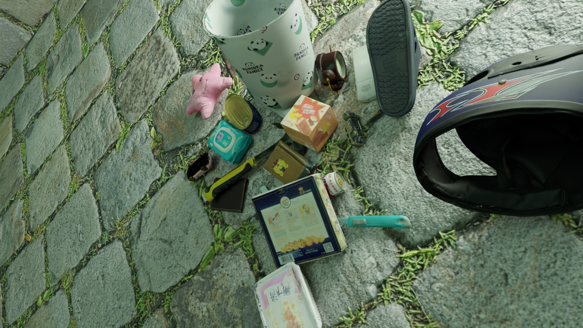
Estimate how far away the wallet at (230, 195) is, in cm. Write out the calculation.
Edges: (209, 202), (244, 202)
Actual size ≈ 9.7 cm
Size in the image = 244 − 209 = 35 px
Focal length ≈ 420 px
Depth = focal length × actual size / size in the image = 420 × 9.7 / 35 = 116.4 cm
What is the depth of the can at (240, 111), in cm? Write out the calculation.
Edges: (225, 99), (259, 129)
Actual size ≈ 13.2 cm
Size in the image = √((259 − 225)² + (129 − 99)²) = 45 px
Depth = focal length × actual size / size in the image = 420 × 13.2 / 45 = 123.2 cm
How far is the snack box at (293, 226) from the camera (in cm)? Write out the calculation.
Edges: (285, 184), (313, 260)
Actual size ≈ 18.6 cm
Size in the image = √((313 − 285)² + (260 − 184)²) = 81 px
Depth = focal length × actual size / size in the image = 420 × 18.6 / 81 = 96.4 cm
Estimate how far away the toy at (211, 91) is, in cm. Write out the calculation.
Edges: (220, 65), (186, 114)
Actual size ≈ 19.0 cm
Size in the image = √((220 − 186)² + (114 − 65)²) = 60 px
Depth = focal length × actual size / size in the image = 420 × 19.0 / 60 = 133.0 cm
